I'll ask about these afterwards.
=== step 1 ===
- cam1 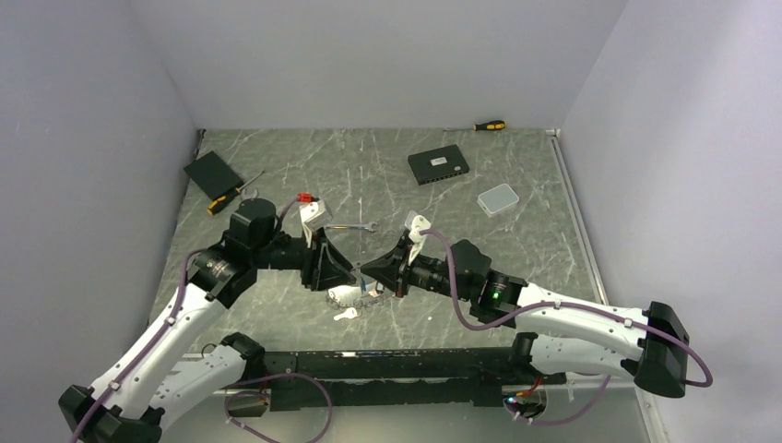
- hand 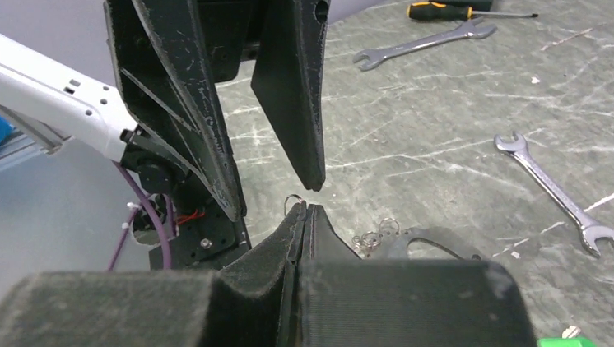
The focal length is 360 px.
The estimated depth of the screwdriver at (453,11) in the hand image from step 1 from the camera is 57.0 cm.
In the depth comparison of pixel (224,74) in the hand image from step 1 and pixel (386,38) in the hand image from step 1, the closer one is pixel (224,74) in the hand image from step 1.
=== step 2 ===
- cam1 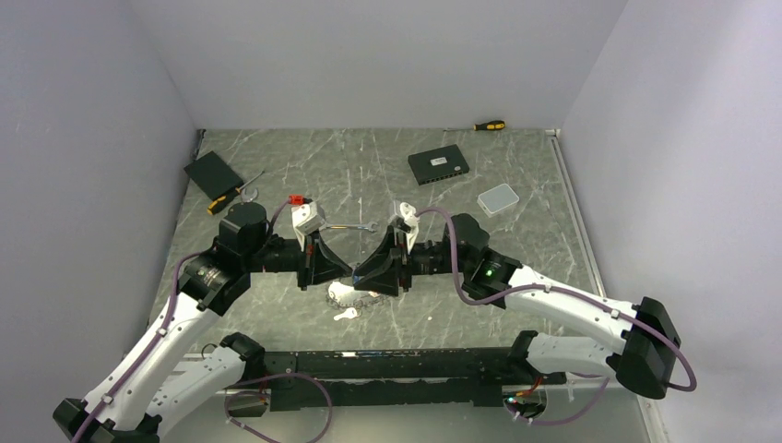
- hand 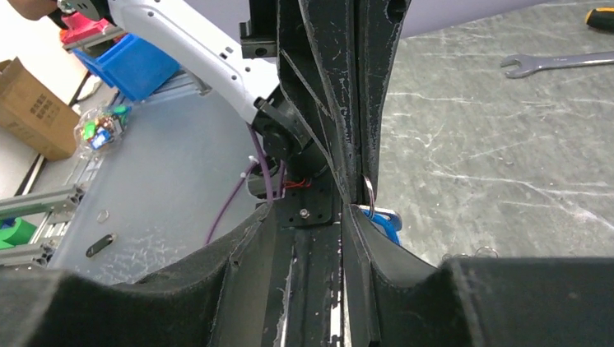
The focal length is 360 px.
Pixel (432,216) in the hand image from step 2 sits 41.7 cm from the camera.
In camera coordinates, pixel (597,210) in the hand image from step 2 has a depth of 35.5 cm.
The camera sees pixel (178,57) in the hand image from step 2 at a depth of 41.0 cm.
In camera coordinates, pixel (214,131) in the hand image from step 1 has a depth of 13.8 cm.
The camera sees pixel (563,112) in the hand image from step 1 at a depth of 42.6 cm.
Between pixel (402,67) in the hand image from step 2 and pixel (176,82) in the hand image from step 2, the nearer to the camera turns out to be pixel (402,67) in the hand image from step 2.
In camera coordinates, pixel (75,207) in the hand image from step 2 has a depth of 67.4 cm.
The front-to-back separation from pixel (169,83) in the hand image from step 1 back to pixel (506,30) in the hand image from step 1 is 38.1 cm.
